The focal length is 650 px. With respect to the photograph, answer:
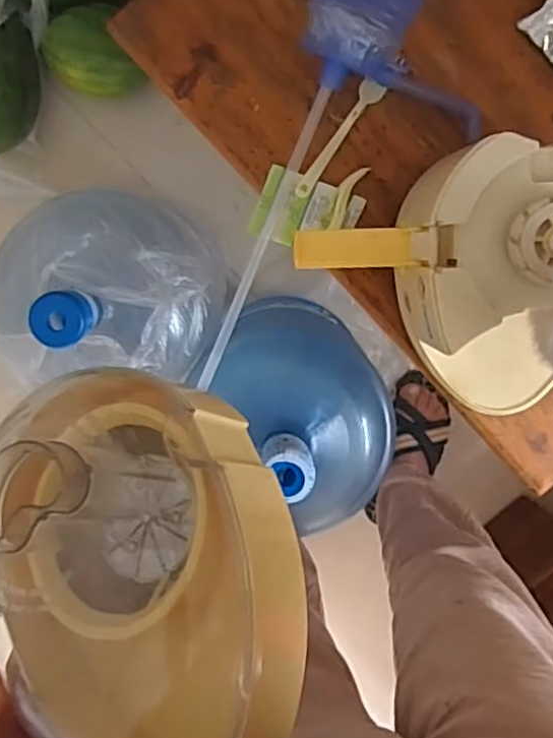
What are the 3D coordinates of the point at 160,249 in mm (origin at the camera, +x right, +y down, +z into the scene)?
(-131, -135, 717)

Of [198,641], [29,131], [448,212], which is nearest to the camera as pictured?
[198,641]

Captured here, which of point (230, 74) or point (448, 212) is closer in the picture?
point (448, 212)

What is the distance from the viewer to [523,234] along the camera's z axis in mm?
421

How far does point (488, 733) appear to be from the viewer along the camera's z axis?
531mm

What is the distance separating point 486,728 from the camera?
53.5 cm

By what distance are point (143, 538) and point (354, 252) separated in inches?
9.83

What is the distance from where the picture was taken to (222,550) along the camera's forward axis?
327 mm

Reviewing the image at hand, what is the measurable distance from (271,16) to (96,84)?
0.502m

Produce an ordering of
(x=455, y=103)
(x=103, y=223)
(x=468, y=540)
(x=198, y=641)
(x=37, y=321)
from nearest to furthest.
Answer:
(x=198, y=641) < (x=455, y=103) < (x=37, y=321) < (x=103, y=223) < (x=468, y=540)

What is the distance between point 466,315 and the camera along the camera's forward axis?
434 millimetres

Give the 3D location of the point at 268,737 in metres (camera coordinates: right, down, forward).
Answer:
(-0.005, 0.177, 0.334)

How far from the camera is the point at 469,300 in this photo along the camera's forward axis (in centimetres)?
43.2

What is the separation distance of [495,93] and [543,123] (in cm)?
4.8

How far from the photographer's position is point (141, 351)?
27.35 inches

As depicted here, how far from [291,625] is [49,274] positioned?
0.486m

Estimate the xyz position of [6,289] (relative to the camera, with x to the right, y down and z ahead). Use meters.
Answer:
(-0.308, -0.092, 0.723)

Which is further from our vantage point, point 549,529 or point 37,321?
point 549,529

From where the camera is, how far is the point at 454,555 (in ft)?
2.693

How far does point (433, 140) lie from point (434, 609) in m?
0.460

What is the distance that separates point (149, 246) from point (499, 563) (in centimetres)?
55.6

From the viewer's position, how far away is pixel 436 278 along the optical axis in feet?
1.427
